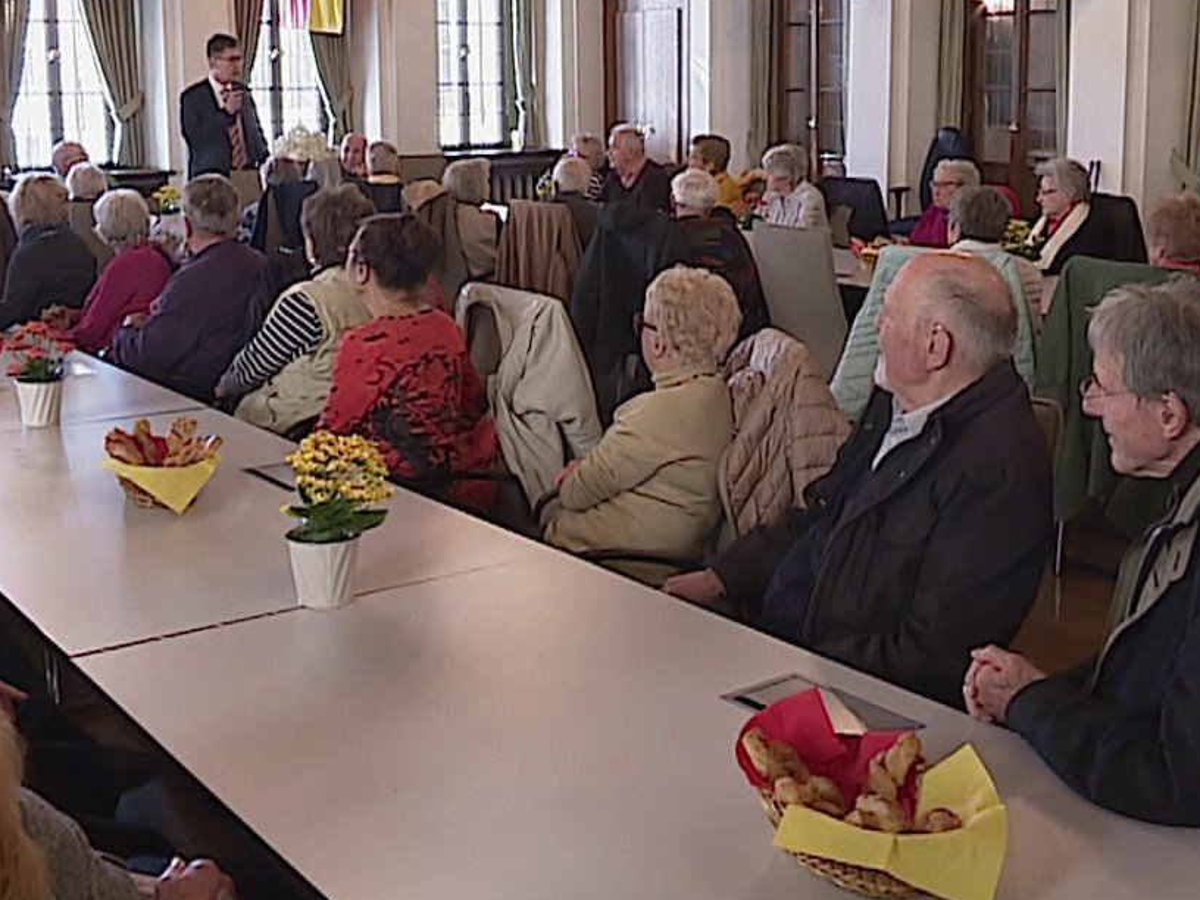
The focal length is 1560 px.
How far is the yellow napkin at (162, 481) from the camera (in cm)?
294.9
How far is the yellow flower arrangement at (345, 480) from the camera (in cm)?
242.8
